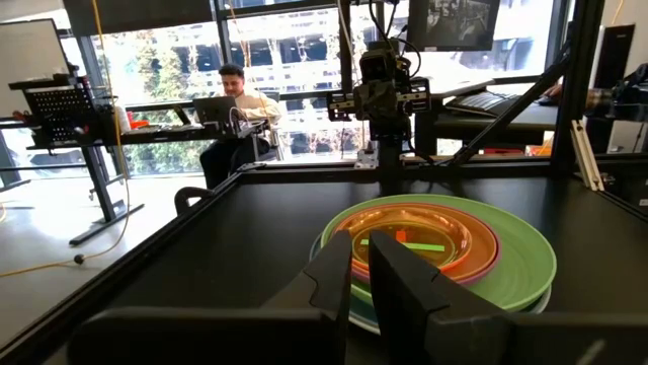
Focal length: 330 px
Prompt: Locate any table and estimate the distance from the camera (metres). Not visible? Then just say N/A.
Response: x=213, y=228, 0.55 m

Prompt: Where in the image do you see a large green plate, and how far from the camera (in metres)? Not visible? Then just say N/A.
Response: x=516, y=266, 0.36 m

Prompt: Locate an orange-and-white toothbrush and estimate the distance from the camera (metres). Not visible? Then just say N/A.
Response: N/A

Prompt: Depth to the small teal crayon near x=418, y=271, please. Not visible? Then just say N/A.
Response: N/A

